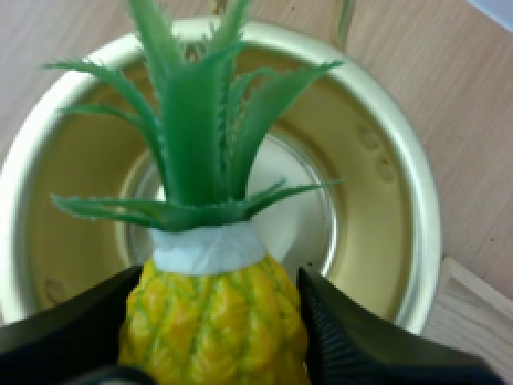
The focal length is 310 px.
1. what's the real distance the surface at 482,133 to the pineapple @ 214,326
21.1cm
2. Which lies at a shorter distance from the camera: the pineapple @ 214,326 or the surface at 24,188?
the pineapple @ 214,326
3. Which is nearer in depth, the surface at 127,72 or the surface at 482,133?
the surface at 127,72
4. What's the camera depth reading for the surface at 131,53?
11.8cm
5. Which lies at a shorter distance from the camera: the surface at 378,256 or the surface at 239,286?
the surface at 239,286
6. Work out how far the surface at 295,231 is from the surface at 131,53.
12.2cm
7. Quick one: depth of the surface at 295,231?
18.4cm
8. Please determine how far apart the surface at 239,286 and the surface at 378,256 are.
8.8cm
